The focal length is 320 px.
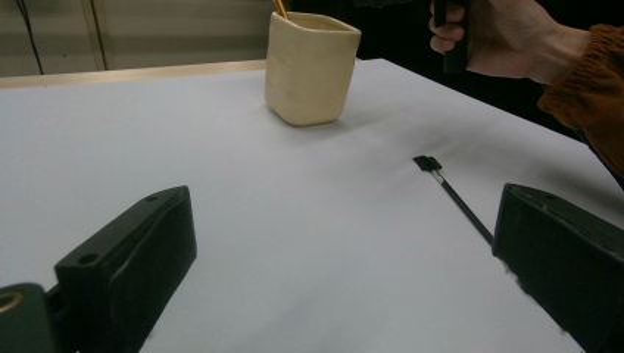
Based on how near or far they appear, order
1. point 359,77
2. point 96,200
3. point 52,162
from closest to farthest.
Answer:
point 96,200 → point 52,162 → point 359,77

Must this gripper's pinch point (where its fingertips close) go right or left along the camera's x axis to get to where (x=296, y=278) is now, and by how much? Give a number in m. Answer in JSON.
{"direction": "left", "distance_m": 0.020}

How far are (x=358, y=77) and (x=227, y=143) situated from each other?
1.098 ft

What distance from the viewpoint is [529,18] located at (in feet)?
1.02

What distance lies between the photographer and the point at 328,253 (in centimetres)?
23.0

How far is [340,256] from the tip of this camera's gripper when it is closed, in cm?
12.7

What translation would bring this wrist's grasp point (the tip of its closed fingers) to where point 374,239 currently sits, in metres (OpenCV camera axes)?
(0.039, 0.041, 0.137)

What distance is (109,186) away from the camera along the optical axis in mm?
246

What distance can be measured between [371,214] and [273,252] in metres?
0.10

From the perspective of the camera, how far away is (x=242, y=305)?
7.34 inches

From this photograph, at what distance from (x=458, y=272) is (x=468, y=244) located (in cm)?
3.7

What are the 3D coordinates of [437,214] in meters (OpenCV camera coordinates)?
(0.114, 0.034, 0.289)

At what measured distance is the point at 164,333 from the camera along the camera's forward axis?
0.17m

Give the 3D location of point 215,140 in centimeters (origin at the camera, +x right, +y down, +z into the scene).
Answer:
(-9.9, -3.7, 32.5)

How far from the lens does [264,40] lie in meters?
1.73

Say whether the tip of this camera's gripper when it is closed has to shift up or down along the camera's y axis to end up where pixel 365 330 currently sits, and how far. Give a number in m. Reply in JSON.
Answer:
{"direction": "down", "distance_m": 0.083}

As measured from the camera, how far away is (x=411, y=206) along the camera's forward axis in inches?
11.49

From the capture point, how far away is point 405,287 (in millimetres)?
217

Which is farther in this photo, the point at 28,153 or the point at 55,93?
the point at 55,93

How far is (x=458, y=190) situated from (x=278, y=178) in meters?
0.18

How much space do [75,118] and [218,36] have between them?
1397mm

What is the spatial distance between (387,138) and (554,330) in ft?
0.81

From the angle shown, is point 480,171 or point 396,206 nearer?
point 396,206

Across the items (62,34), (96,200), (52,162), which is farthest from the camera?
(62,34)

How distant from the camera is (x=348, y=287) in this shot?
0.21 m

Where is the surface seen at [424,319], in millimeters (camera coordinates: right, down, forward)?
(70, 90, 200)
